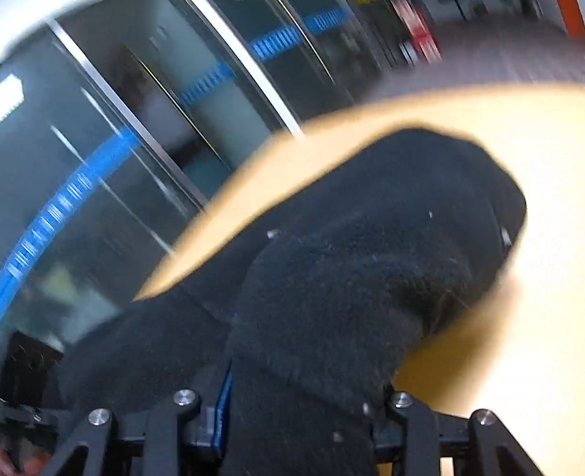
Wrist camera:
Q: How far into the scene is the point at (246, 124), counting from the camera?
A: Approximately 2.58 metres
Q: Give me the difference in range between the point at (232, 140) and the point at (419, 362), the first being farther.
A: Approximately 2.55 metres
Q: Please determine how far apart the point at (255, 97) and the point at (419, 362) are.
A: Approximately 2.45 metres
Q: For this image, determine the depth of the point at (209, 126).
A: Approximately 2.77 metres
Q: Does the point at (510, 276) appear closer to the camera than the point at (127, 211) in this picture?
A: Yes
Q: Give me the range from the camera to the point at (255, 97).
A: Approximately 2.28 metres
Q: Please compute the straight-line distance between the point at (246, 124) and the point at (127, 211).
A: Approximately 1.42 metres
